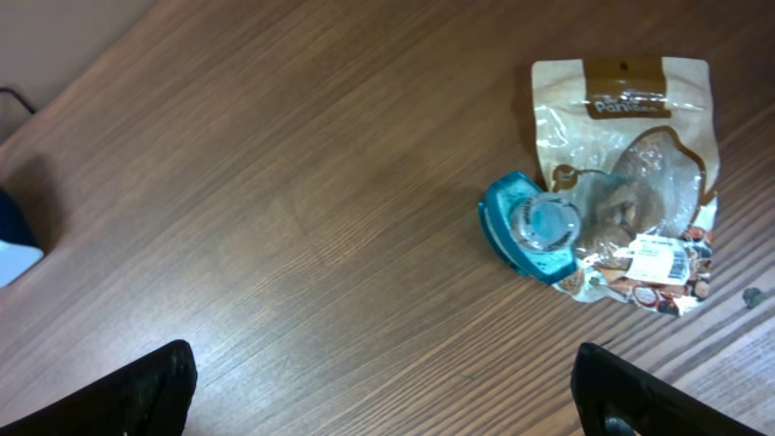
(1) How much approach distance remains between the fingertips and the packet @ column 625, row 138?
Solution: 258 millimeters
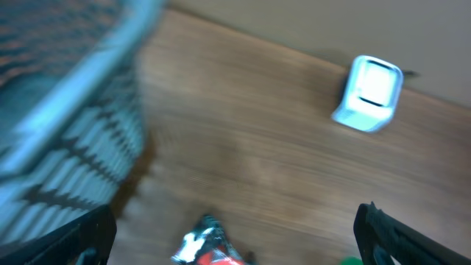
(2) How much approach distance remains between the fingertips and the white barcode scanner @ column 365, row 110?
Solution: 351 millimeters
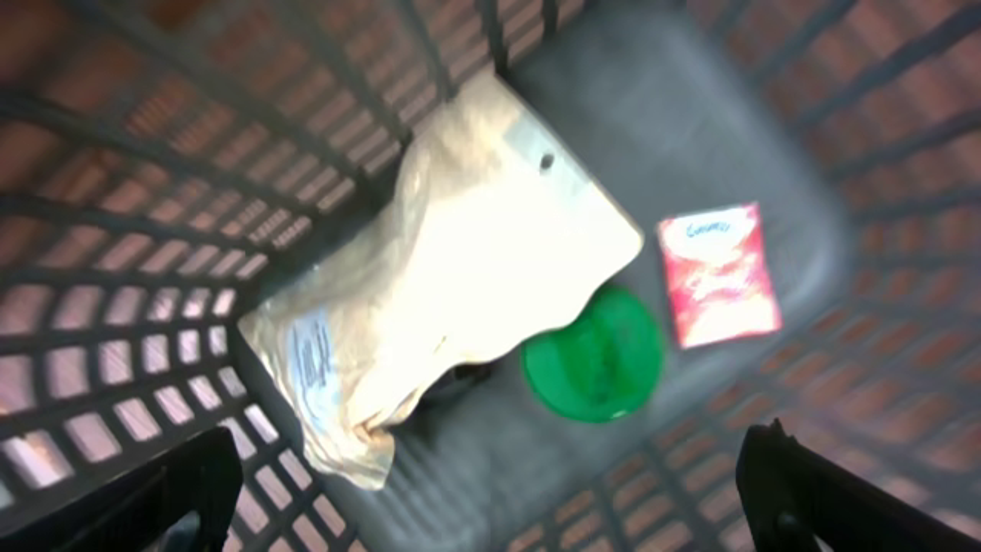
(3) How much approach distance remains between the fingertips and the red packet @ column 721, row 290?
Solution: 173 millimeters
